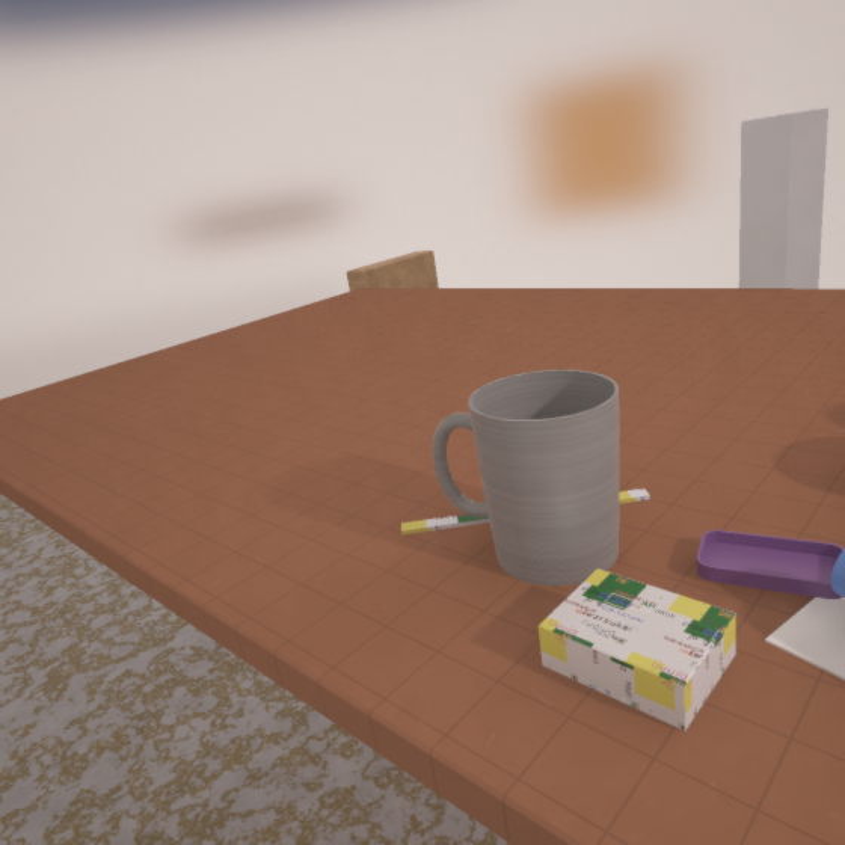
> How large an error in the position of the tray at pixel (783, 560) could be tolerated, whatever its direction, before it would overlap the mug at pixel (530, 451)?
5 centimetres
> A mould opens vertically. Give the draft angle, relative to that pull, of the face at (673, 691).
1 deg
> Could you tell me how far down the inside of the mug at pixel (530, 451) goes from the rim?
11 centimetres
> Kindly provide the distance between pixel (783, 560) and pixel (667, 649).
13 centimetres
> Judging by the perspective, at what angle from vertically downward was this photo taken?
69 deg
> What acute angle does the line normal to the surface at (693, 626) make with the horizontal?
90 deg
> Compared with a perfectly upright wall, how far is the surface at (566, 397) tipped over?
2 deg
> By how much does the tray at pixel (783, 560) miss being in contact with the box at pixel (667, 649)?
5 centimetres
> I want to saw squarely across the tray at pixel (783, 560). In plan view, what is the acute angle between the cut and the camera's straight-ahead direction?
29 deg
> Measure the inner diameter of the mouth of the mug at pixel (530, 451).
9 centimetres
